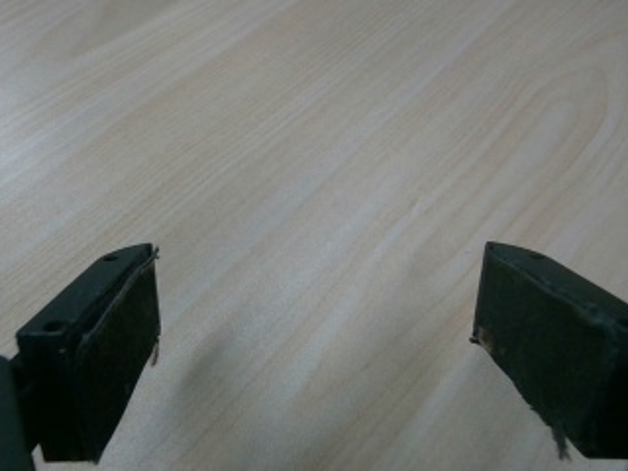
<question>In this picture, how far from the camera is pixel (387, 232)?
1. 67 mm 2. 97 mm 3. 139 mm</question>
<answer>3</answer>
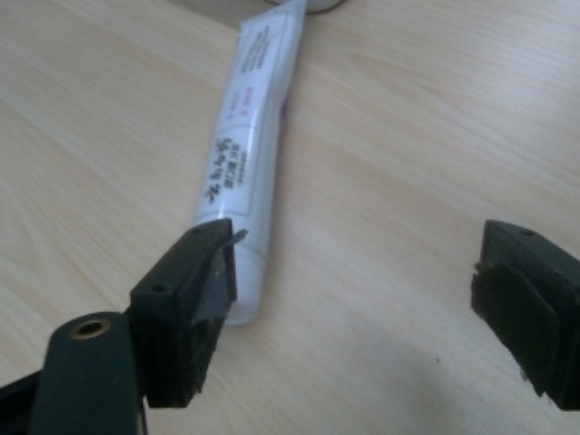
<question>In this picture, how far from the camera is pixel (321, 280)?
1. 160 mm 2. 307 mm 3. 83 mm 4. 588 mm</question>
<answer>1</answer>
